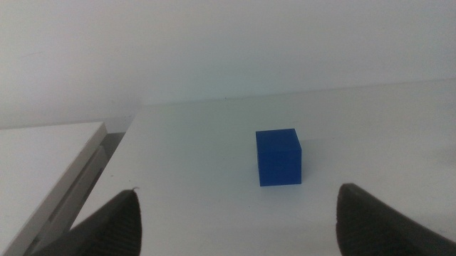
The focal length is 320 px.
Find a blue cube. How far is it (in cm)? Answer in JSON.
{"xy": [279, 150], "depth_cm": 36.9}
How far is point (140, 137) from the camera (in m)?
0.545
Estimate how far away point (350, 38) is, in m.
0.575
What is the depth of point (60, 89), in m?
0.636
